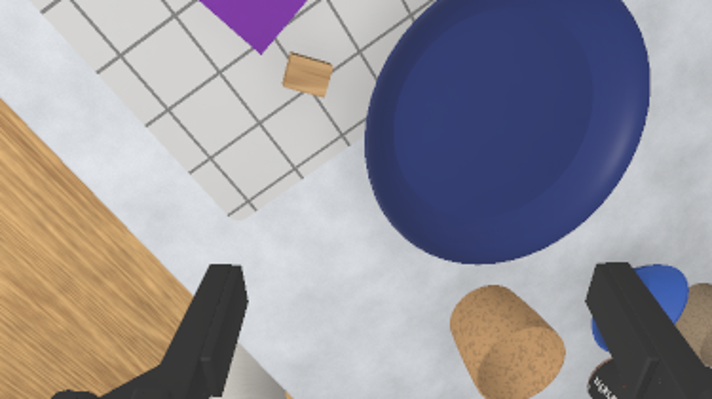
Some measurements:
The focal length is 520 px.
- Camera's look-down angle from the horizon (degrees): 62
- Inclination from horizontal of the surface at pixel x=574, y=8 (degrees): 33
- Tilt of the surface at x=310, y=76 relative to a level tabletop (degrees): 0
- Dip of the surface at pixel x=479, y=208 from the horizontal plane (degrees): 1
